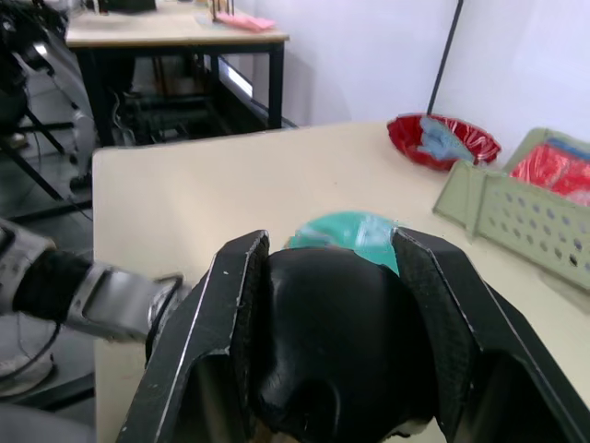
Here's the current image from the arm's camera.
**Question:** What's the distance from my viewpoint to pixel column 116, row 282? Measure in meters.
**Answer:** about 0.317 m

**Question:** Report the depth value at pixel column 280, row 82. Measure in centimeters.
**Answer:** about 146.5 cm

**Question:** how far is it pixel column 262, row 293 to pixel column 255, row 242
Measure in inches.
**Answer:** about 0.5 in

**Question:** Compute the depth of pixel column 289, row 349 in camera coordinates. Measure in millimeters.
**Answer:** about 67 mm

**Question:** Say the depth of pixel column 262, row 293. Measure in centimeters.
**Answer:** about 7.7 cm

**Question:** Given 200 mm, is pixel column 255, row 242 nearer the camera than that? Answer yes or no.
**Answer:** yes

